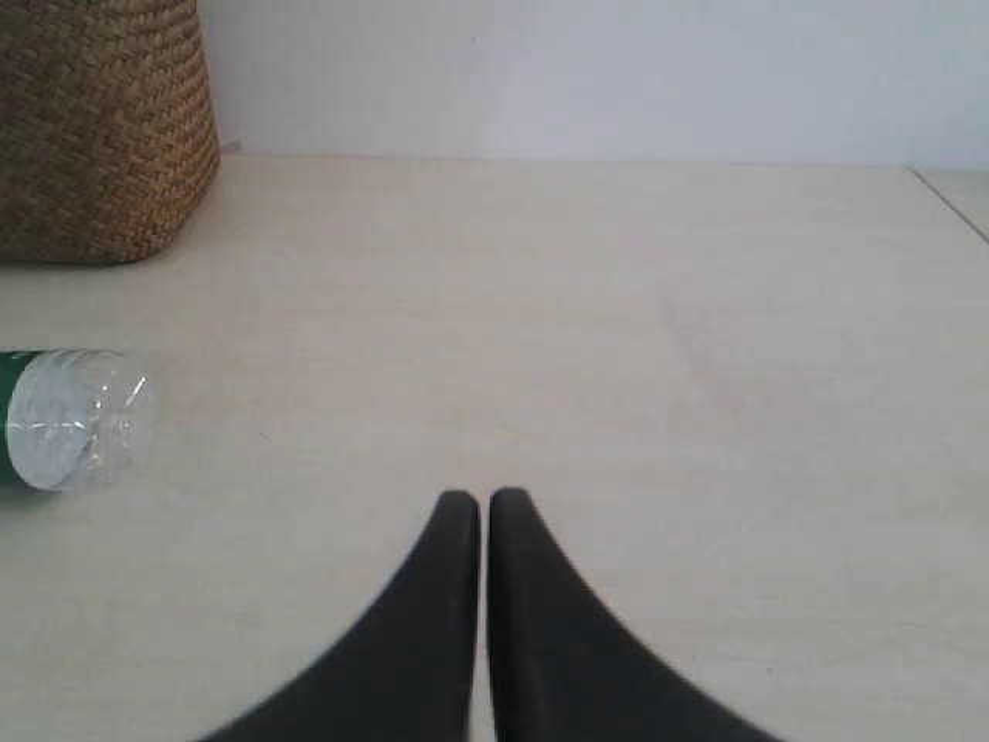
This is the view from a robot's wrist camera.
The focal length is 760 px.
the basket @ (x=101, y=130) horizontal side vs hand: left
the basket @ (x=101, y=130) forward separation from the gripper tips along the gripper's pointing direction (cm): 36.9
